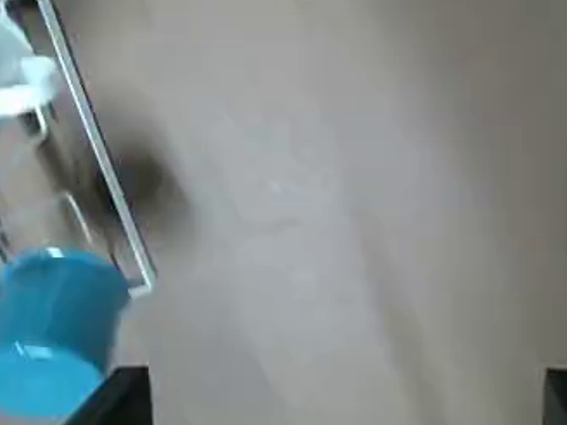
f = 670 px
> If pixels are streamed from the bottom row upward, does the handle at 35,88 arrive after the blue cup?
yes
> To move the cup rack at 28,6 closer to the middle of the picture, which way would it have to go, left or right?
right
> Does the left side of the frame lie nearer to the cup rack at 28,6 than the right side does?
yes
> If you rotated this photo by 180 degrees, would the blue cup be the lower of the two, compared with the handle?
no
